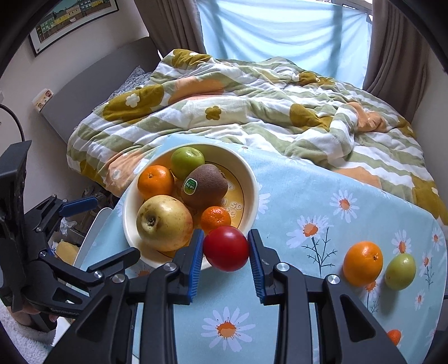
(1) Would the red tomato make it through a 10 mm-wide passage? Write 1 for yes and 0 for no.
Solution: 0
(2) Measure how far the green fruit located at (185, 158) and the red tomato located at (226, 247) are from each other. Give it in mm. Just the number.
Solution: 164
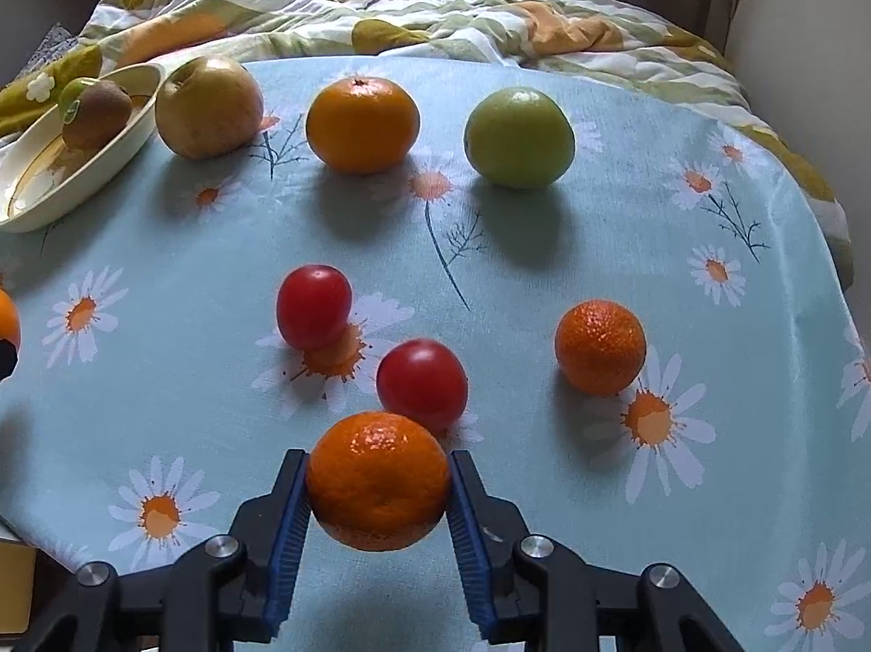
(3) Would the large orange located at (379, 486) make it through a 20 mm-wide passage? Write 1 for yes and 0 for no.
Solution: 0
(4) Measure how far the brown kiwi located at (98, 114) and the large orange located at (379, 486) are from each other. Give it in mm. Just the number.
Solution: 343
